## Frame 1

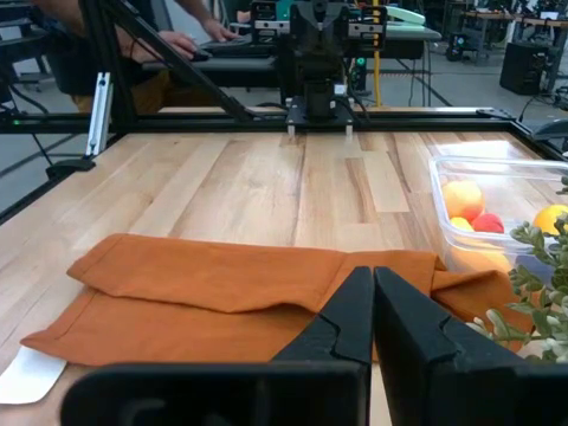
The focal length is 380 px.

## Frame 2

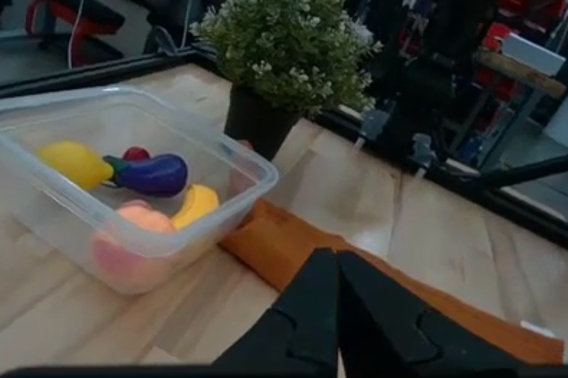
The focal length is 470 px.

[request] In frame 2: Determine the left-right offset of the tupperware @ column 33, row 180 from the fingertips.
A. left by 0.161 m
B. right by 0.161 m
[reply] A
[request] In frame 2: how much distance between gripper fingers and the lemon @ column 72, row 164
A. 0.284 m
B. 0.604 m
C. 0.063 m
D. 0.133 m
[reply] A
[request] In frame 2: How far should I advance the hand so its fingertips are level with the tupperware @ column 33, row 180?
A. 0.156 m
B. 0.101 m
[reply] A
